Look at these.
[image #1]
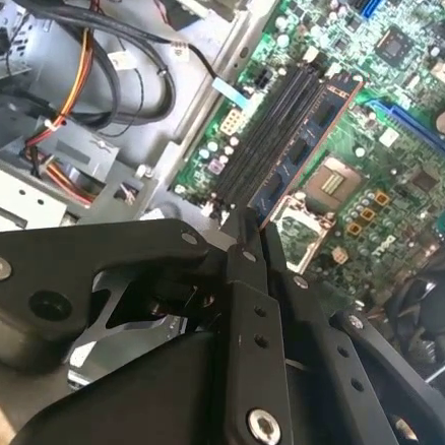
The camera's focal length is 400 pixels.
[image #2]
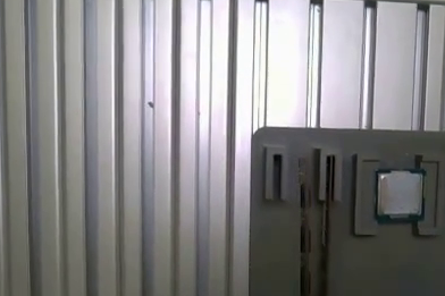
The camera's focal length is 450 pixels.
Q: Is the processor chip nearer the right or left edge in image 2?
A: right
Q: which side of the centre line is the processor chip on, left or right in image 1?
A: right
